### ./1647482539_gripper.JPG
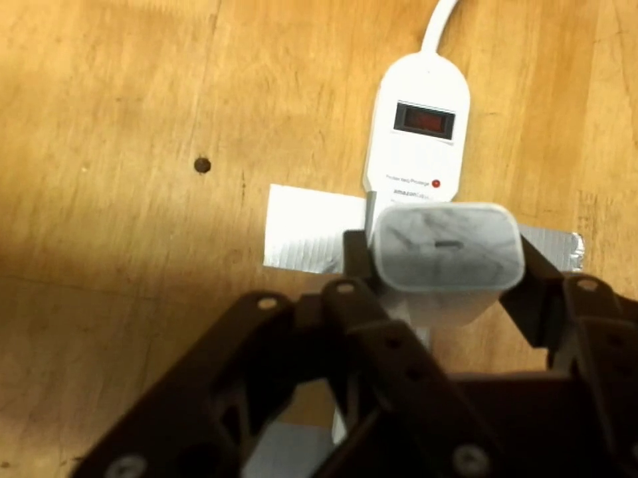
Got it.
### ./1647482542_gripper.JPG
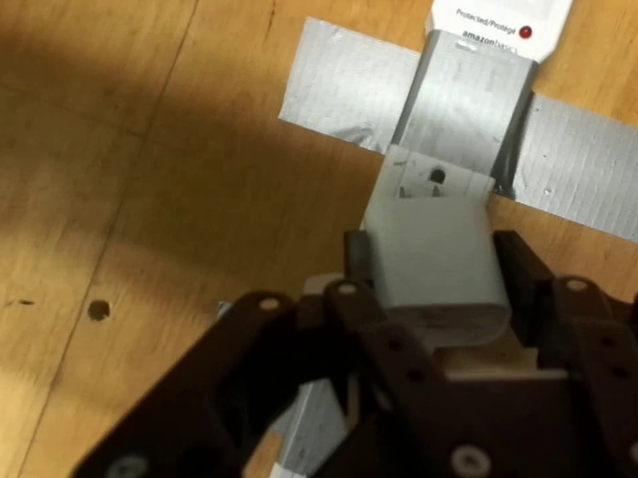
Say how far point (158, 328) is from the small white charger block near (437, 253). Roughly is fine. Going straight from point (158, 328) to the small white charger block near (437, 253) covers 0.14 metres.
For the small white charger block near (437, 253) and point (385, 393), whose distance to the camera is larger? Between the small white charger block near (437, 253) and point (385, 393), the more distant from the lens is the small white charger block near (437, 253).
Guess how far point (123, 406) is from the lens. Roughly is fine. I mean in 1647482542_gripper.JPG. Measured from the camera, point (123, 406) is 0.23 metres away.
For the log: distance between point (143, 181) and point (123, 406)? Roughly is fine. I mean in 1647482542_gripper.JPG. The distance of point (143, 181) from point (123, 406) is about 0.10 metres.
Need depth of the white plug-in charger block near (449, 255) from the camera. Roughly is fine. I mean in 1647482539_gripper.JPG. The depth of the white plug-in charger block near (449, 255) is 0.14 metres.
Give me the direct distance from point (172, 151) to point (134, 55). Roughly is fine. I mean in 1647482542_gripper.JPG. Measured point to point, point (172, 151) and point (134, 55) are 0.05 metres apart.
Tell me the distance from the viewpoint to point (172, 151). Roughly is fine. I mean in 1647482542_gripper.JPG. Point (172, 151) has a depth from the camera of 0.23 metres.
